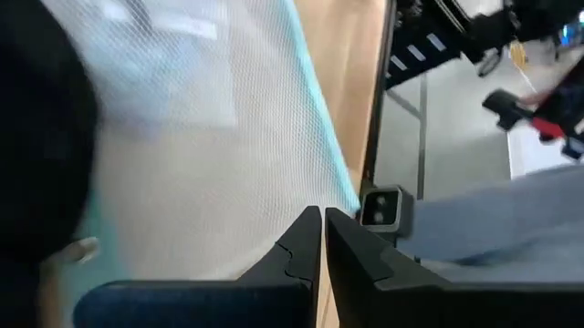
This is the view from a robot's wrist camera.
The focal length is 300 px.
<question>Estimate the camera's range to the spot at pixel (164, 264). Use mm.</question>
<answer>202</answer>
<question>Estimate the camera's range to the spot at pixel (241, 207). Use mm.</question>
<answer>245</answer>
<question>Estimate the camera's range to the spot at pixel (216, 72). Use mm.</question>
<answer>255</answer>
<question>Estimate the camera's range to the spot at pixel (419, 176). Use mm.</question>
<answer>1877</answer>
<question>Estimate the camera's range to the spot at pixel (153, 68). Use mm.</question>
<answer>223</answer>
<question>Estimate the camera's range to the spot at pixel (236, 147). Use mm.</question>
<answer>253</answer>
